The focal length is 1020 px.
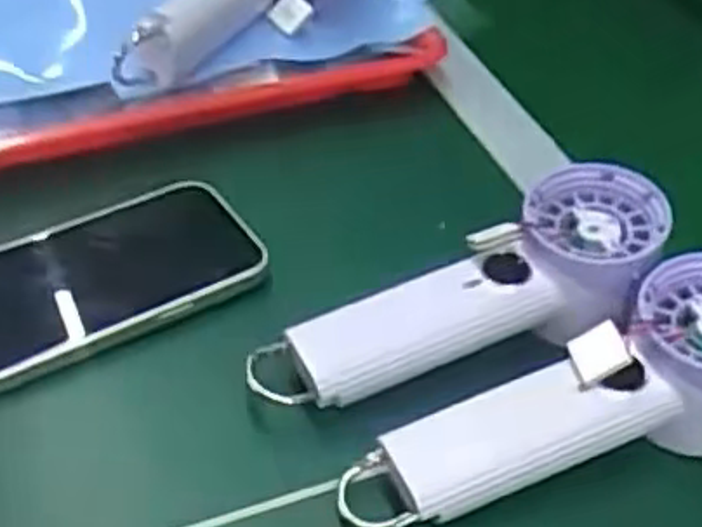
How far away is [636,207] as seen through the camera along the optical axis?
0.457m

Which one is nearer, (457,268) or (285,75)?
(457,268)

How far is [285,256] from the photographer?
19.45 inches

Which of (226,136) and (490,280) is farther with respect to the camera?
(226,136)

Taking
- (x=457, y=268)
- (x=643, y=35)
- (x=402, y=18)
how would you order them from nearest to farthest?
(x=457, y=268)
(x=402, y=18)
(x=643, y=35)

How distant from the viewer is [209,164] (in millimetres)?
504

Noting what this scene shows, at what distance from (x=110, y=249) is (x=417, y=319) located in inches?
5.63

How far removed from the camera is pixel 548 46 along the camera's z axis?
98.2 cm

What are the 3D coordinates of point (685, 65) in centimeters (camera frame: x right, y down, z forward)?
(34.0, -20.0, 105.6)

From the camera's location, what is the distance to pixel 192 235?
471 mm

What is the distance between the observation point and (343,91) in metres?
0.548

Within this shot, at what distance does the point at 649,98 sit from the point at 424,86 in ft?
1.957

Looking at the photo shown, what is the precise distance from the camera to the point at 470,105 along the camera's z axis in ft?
1.931

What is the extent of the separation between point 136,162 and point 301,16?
4.80 inches

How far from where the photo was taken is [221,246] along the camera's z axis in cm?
46.5

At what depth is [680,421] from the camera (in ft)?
1.327

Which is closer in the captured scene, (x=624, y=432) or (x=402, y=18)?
(x=624, y=432)

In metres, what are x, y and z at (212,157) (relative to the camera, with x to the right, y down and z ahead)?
(-0.068, -0.052, 0.508)

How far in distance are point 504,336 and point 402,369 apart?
1.98 inches

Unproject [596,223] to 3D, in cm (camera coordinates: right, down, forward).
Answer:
(10.7, -1.7, 44.8)

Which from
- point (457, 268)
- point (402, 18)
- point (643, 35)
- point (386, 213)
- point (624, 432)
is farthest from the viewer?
point (643, 35)

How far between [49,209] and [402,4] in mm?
242

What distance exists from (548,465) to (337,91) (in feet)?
0.809
